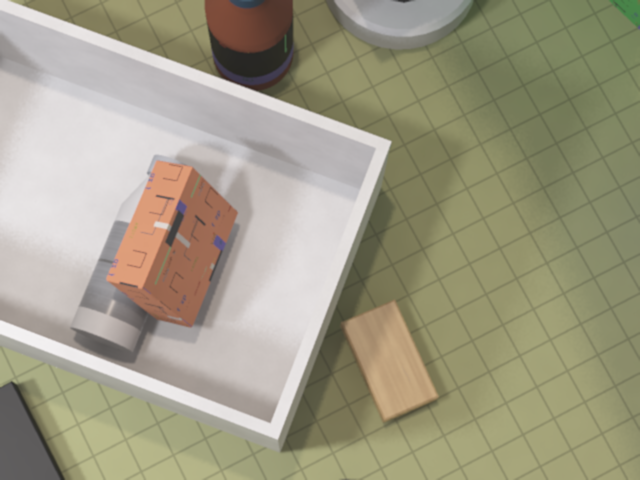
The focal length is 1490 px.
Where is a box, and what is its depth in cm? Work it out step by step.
Pixel: (173, 244)
Edges: (146, 310), (202, 177)
Size in pixels = sqrt((202 - 146)**2 + (310 - 177)**2) = 144 px
Real size ~ 9.5 cm
Depth = focal length * real size / size in pixels = 1490 * 9.5 / 144 = 98.3 cm
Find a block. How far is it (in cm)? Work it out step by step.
Pixel: (389, 361)
Edges: (367, 311), (411, 410)
Size in pixels = sqrt((411 - 367)**2 + (410 - 311)**2) = 108 px
Real size ~ 7.4 cm
Depth = focal length * real size / size in pixels = 1490 * 7.4 / 108 = 102.1 cm
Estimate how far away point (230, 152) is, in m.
1.057
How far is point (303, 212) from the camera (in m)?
1.048
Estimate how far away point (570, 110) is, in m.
1.070
